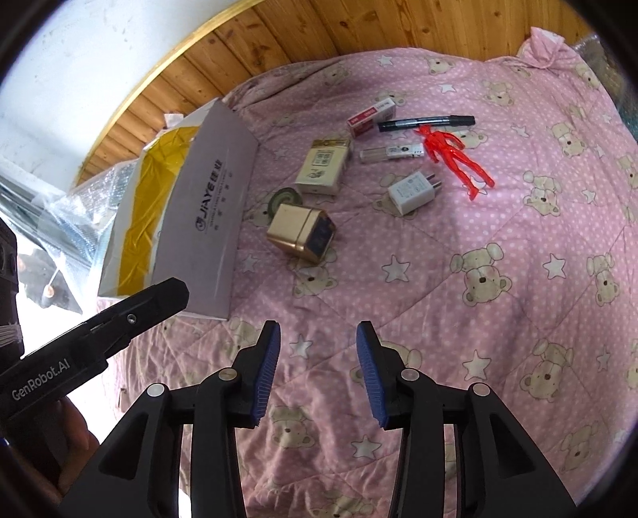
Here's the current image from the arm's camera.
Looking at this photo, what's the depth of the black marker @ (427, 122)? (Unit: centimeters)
25.5 cm
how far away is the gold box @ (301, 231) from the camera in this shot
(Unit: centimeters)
24.0 cm
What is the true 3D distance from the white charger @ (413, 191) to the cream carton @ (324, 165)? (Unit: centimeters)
11.2 cm
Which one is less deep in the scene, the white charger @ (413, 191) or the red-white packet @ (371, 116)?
the white charger
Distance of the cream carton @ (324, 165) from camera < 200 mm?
no
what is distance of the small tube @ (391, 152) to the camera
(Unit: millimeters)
265 mm
